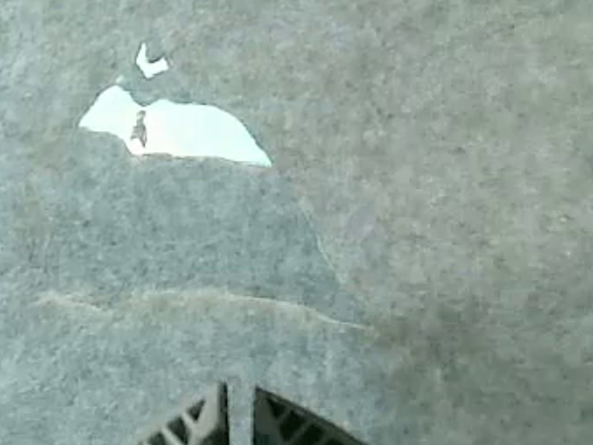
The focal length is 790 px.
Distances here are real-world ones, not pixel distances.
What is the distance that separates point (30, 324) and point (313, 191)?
0.256 feet

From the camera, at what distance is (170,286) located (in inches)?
7.39

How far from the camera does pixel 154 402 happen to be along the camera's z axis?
17.9cm

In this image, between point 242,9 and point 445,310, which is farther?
point 242,9

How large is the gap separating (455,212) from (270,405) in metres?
0.069

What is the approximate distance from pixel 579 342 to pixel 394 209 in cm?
4.9

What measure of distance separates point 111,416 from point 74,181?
6.2 centimetres

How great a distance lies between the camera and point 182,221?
0.632 ft

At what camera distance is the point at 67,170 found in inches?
8.14

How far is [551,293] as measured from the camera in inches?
6.45

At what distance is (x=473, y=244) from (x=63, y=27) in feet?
0.422

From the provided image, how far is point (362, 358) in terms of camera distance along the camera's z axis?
0.170 metres

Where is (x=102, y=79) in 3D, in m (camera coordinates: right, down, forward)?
(-0.052, -0.038, 0.213)

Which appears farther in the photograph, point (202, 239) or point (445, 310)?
point (202, 239)

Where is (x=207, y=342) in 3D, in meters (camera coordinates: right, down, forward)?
(-0.021, 0.028, 0.180)

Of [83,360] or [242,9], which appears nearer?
[83,360]

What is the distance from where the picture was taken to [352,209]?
18.2 centimetres

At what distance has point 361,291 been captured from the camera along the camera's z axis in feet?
0.573

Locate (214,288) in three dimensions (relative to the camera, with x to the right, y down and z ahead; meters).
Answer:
(-0.019, 0.015, 0.184)

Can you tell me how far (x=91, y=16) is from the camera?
0.221m
